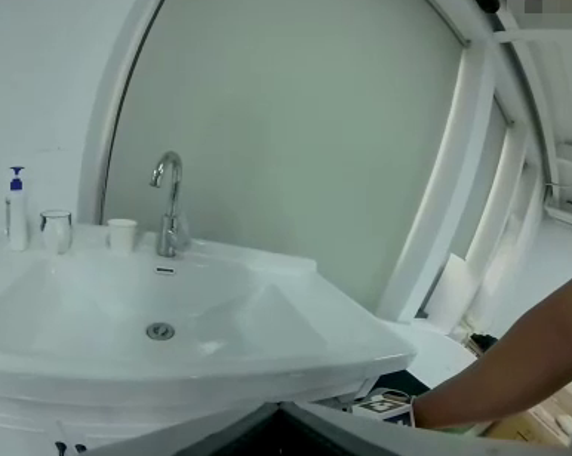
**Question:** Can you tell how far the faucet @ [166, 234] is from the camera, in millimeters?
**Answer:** The faucet @ [166, 234] appears at a camera distance of 539 millimeters.

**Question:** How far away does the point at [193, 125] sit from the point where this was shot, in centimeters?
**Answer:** The camera is separated from the point at [193, 125] by 73.3 centimeters.

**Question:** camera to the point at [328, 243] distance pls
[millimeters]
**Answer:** The point at [328, 243] has a depth from the camera of 1099 millimeters.

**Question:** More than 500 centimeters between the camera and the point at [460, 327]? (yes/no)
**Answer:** No

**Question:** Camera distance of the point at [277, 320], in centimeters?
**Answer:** The camera is separated from the point at [277, 320] by 51.9 centimeters.

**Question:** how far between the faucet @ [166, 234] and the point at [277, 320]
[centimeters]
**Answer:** In the real scene, the faucet @ [166, 234] and the point at [277, 320] are separated by 36.3 centimeters, point to point.

